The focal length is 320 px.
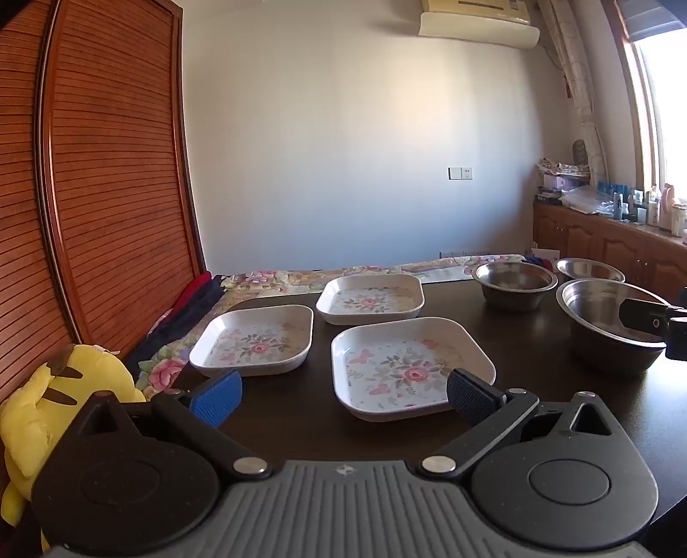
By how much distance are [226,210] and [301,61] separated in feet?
3.940

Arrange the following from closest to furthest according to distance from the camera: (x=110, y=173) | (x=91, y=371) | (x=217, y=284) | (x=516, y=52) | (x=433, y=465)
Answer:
1. (x=433, y=465)
2. (x=91, y=371)
3. (x=110, y=173)
4. (x=217, y=284)
5. (x=516, y=52)

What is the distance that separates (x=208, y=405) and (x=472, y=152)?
7.544 feet

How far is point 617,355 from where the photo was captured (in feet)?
0.722

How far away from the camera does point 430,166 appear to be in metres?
1.985

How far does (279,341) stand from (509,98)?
237.3cm

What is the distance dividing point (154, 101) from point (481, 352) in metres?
1.301

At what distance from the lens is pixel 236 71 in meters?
1.751

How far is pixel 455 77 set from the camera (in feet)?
5.675

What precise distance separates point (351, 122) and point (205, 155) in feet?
3.498

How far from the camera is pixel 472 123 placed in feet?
6.074

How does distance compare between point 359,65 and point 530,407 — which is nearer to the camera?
point 530,407

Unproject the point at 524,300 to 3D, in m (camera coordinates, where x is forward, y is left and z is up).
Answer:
(0.378, -0.235, -0.002)

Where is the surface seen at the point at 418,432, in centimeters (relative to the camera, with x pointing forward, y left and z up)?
(23.8, -5.8, -10.7)

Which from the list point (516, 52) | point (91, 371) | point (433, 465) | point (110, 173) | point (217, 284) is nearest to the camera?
point (433, 465)

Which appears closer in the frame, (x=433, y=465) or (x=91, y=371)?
(x=433, y=465)

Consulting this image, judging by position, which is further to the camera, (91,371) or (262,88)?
(262,88)

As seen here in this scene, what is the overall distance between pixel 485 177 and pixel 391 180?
67.5 centimetres

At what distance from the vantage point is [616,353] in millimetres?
219

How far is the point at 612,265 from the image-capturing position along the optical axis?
123.6cm

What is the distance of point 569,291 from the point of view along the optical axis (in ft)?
1.045

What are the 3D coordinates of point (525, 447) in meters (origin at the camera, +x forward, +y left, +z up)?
(0.062, -0.043, -0.036)

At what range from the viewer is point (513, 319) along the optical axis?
38.1 centimetres
